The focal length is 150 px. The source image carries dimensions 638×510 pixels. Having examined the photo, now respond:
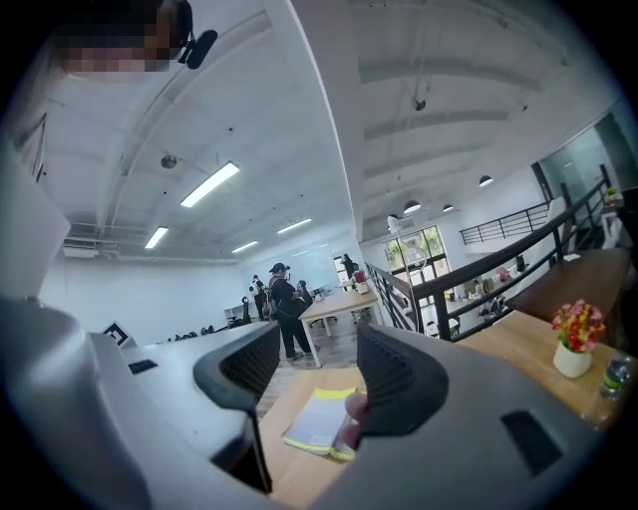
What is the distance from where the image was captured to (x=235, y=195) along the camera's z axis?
3433 millimetres

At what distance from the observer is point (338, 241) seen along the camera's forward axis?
17.918 feet

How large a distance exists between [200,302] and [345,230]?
5.721 meters

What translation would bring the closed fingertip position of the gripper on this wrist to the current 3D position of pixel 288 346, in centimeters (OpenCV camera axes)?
(-51.1, 149.8, 211.5)

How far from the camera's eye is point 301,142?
254.8cm

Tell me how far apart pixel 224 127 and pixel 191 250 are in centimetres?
429.9

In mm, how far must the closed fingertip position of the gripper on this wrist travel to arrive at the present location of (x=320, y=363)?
2170

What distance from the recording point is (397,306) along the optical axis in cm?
152.9

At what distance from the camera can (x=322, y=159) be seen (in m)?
3.152

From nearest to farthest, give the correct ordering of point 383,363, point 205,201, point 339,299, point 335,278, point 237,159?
1. point 383,363
2. point 339,299
3. point 237,159
4. point 205,201
5. point 335,278

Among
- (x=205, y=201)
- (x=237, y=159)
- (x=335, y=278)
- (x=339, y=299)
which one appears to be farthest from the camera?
(x=335, y=278)

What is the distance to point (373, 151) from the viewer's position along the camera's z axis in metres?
3.024

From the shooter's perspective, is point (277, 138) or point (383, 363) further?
point (277, 138)

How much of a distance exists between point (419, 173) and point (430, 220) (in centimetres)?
257.3

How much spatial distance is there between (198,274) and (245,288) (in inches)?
76.69

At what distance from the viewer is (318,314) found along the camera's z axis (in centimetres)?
174.8

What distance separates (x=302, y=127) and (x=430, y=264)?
6499 mm

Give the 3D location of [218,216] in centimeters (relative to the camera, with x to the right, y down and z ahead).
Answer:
(-305.4, -107.3, 399.2)

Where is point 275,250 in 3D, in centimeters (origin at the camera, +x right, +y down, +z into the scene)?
(-176.4, -6.5, 584.2)

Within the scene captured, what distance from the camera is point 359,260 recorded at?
516.7 centimetres

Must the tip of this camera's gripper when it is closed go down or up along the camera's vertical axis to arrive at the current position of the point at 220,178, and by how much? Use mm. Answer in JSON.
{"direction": "up", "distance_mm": 1066}

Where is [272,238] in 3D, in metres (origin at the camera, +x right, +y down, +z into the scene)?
(-1.893, -0.543, 5.845)

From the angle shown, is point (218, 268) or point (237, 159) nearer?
point (237, 159)

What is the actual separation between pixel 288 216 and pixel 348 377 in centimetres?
519.1

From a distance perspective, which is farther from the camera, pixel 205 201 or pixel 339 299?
pixel 205 201

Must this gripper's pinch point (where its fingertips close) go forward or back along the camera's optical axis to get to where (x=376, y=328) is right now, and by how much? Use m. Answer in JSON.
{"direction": "back", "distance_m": 0.029}

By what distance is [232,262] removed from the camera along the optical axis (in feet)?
19.180
